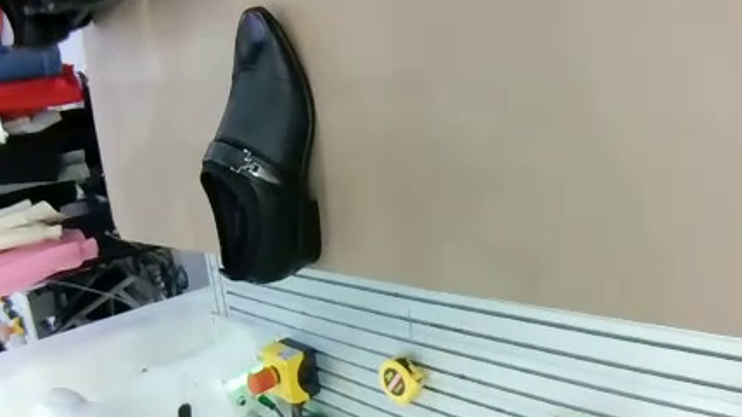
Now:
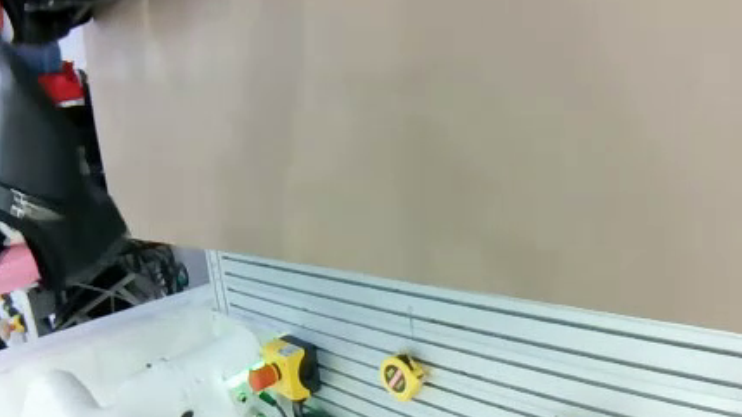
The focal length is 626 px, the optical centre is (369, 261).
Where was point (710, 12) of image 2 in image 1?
[708, 17]
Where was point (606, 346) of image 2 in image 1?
[604, 350]
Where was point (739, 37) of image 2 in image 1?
[737, 41]
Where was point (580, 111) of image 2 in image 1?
[578, 115]
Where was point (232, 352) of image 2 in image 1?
[231, 355]
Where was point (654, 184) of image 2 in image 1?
[653, 188]
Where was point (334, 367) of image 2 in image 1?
[333, 371]
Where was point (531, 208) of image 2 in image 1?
[530, 212]
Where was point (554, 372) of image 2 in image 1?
[553, 376]
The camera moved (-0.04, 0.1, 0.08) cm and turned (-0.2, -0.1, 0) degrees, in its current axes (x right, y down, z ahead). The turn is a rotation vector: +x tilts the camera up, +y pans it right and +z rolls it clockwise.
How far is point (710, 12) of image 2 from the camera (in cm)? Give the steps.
Same point in image 1: (708, 17)
Lens distortion: too large to triangulate
Estimated depth: about 31.3 cm
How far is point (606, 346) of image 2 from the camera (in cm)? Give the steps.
Same point in image 1: (604, 350)
Lens distortion: too large to triangulate
Estimated depth: about 58.7 cm
